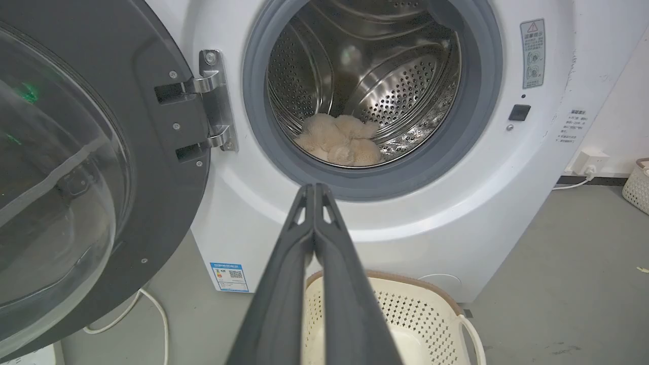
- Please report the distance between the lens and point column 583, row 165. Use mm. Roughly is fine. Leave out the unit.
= 929
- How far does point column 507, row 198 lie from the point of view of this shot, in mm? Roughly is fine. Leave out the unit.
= 385
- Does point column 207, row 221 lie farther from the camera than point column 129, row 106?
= yes
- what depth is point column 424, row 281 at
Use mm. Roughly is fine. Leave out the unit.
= 518
